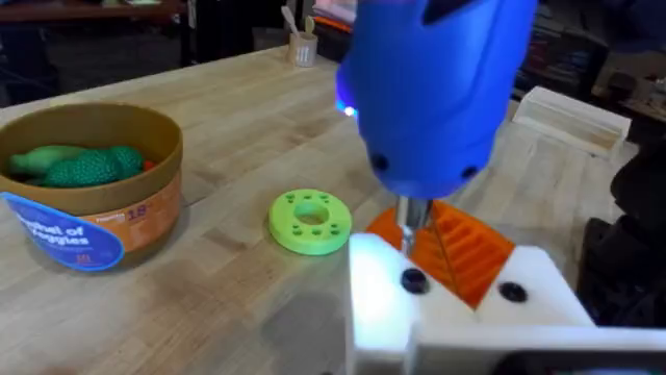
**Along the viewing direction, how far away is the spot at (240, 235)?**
~15.5 inches

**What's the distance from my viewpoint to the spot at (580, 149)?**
~28.0 inches

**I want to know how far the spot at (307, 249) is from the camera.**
~15.0 inches

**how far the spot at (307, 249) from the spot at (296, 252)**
~0.5 inches

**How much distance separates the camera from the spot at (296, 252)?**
~15.2 inches

